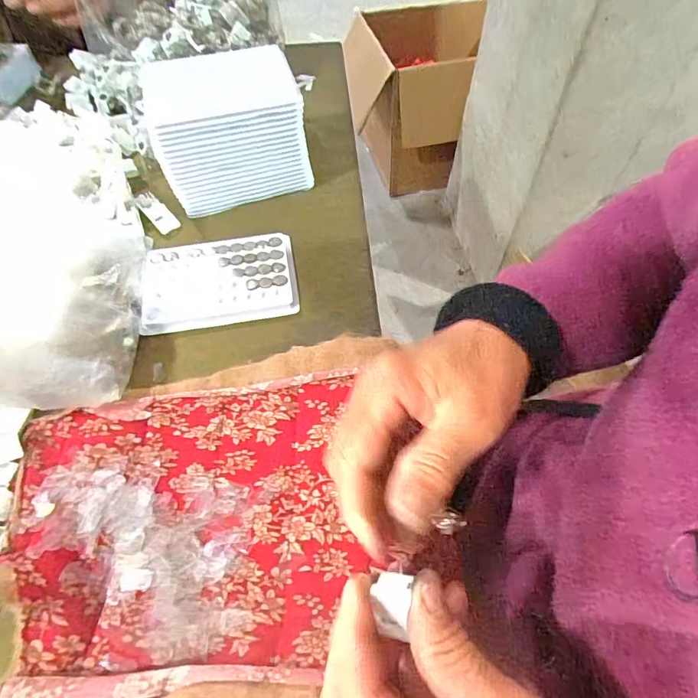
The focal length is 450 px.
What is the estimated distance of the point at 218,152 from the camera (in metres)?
0.401

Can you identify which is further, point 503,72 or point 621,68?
point 503,72

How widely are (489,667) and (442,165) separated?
5.429 feet

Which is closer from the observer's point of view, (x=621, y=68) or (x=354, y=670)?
(x=354, y=670)

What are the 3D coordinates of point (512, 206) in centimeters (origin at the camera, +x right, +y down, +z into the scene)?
(38.3, -33.4, 105.6)

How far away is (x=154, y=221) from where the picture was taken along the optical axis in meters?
0.432

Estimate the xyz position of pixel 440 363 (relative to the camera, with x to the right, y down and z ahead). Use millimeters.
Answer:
(44, 7, 217)

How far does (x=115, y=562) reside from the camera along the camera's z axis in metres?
0.262

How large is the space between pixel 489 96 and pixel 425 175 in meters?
0.524

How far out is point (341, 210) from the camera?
1.463 feet

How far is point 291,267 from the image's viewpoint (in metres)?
0.396

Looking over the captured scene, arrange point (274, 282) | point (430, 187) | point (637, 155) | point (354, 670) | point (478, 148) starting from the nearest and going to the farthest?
1. point (354, 670)
2. point (274, 282)
3. point (637, 155)
4. point (478, 148)
5. point (430, 187)

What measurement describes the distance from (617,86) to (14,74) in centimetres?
97.8

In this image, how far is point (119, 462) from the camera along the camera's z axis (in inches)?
11.74

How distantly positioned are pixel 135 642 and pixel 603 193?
1.180 m

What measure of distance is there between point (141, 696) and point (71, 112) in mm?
603

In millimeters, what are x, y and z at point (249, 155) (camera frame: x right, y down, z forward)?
(-91, -177, 412)

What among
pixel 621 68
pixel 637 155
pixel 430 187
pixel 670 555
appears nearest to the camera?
pixel 670 555

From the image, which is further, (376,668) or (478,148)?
(478,148)

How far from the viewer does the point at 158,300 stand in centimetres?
37.6

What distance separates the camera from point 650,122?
36.91 inches

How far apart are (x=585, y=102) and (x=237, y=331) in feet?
2.815

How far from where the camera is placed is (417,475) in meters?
0.197
